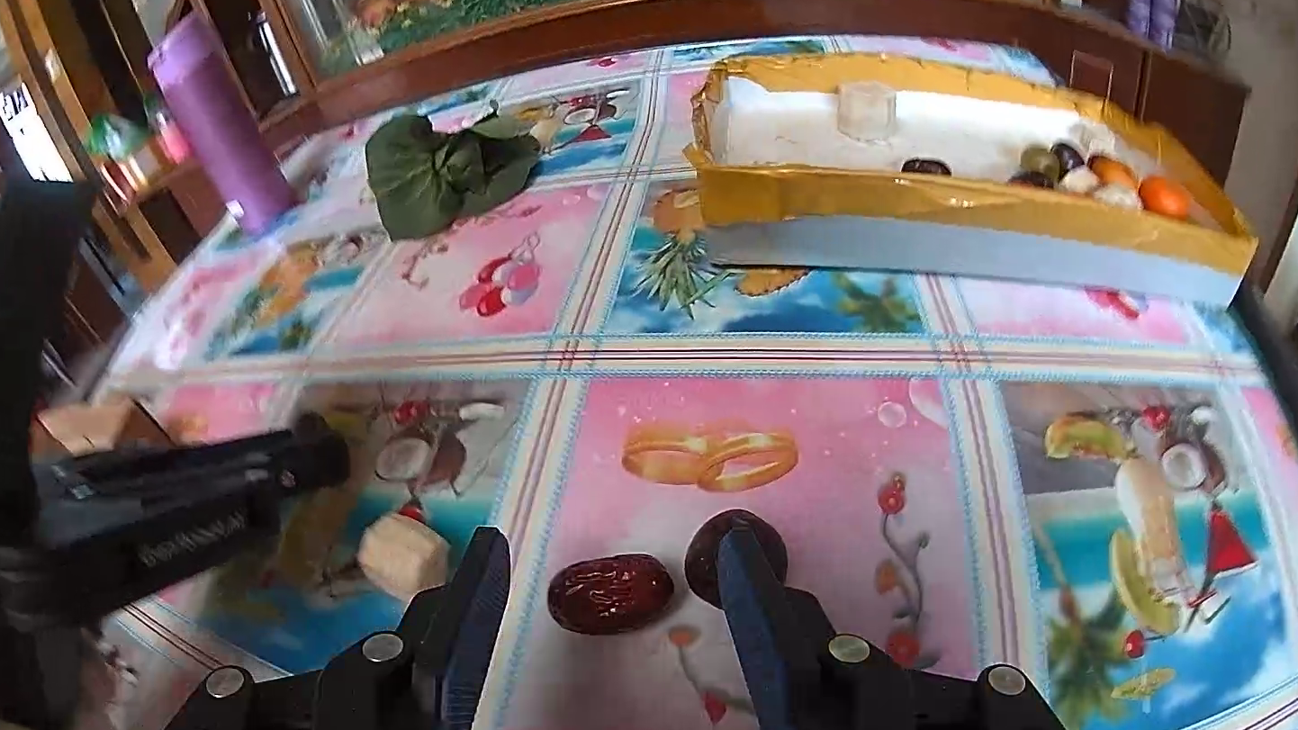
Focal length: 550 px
Operator: What is the length of the red date near column 616, row 594 at its widest or tallest, whichever is longer?
(a) 3 cm (b) 6 cm
Robot: a
Operator: What's the distance to the beige block near column 401, row 554 from the camera position?
(a) 65 cm (b) 30 cm (c) 14 cm
Robot: c
Operator: how far is the red date near column 616, row 594 from the beige block near column 401, row 554 in real life
(a) 18 cm (b) 6 cm (c) 10 cm (d) 4 cm
Robot: b
Operator: Distance of the red date near column 616, row 594 from the lens?
(a) 3 cm (b) 8 cm (c) 14 cm (d) 5 cm
Robot: c
